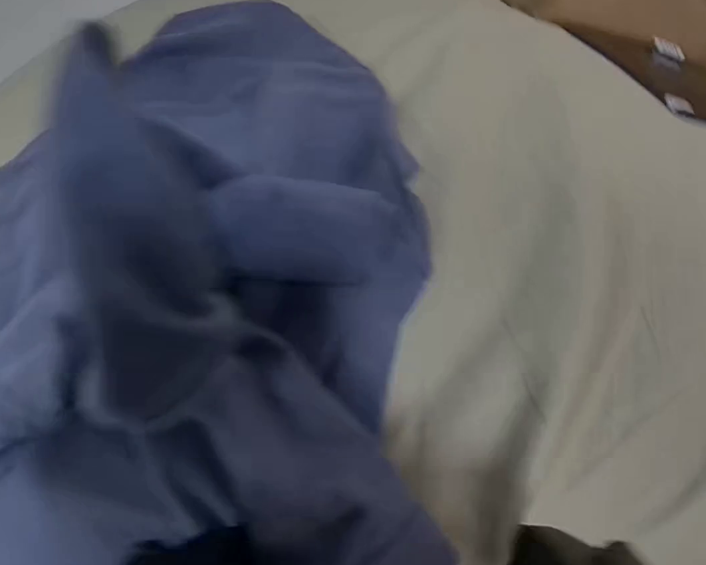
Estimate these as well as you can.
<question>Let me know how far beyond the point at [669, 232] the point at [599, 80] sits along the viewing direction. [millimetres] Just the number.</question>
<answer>87</answer>
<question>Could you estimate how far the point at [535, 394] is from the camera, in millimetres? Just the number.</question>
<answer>102</answer>
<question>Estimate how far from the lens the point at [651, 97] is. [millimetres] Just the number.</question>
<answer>225</answer>
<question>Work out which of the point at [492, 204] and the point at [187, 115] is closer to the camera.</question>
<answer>point at [492, 204]</answer>
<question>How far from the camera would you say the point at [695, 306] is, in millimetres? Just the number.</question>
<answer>117</answer>
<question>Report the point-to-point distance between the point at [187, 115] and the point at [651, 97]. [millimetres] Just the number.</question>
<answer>331</answer>
